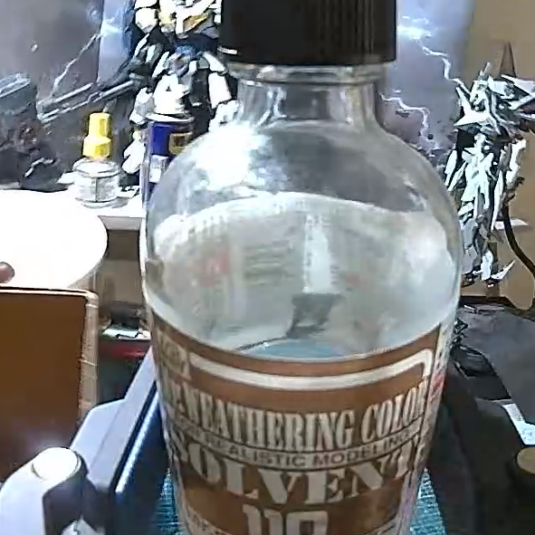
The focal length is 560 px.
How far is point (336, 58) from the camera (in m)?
0.068
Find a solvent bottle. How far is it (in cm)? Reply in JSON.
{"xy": [301, 275], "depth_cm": 6.6}
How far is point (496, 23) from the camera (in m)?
0.704
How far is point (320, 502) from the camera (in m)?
0.073
